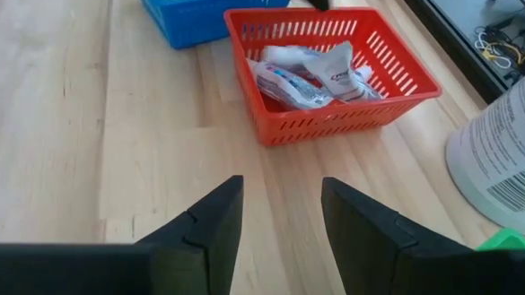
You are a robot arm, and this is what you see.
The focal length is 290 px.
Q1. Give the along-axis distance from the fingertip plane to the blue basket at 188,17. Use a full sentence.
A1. Along where the gripper points, the separation between its tips and the blue basket at 188,17 is 0.178 m.

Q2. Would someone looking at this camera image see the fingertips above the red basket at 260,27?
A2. No.

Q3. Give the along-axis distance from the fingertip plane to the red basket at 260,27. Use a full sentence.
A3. Along where the gripper points, the separation between its tips and the red basket at 260,27 is 0.173 m.

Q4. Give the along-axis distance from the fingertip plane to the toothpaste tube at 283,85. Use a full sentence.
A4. Along where the gripper points, the separation between its tips and the toothpaste tube at 283,85 is 0.137 m.

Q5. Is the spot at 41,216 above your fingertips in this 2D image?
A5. No.

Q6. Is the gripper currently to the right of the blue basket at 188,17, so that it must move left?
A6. yes

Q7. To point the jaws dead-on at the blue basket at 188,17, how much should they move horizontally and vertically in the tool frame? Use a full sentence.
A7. It's 0.074 m left and 0.064 m up in the gripper's frame.

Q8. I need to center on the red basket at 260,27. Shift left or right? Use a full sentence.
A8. Horizontally, the red basket at 260,27 is offset from the gripper to the left.

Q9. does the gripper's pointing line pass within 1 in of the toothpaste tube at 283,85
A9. yes

